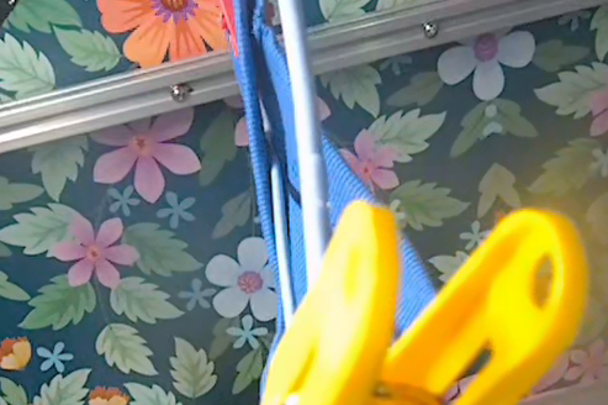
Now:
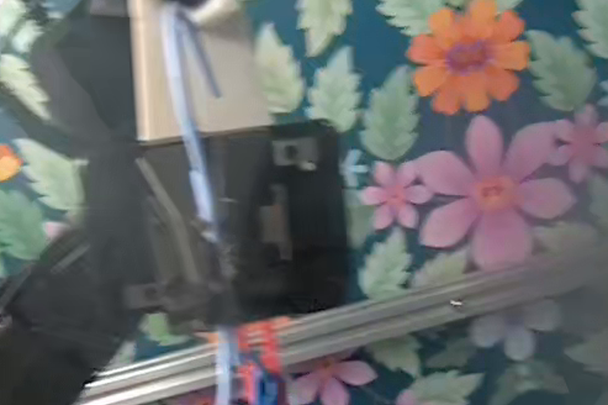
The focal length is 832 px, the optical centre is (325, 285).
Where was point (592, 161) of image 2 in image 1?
out of view
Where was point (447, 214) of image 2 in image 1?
out of view
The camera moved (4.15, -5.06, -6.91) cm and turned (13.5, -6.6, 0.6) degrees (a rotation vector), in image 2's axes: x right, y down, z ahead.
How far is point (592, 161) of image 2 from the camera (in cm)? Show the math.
In image 1: out of view, so can't triangulate
Depth ≈ 74.7 cm
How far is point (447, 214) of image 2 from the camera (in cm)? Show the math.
In image 1: out of view, so can't triangulate
Depth ≈ 75.6 cm
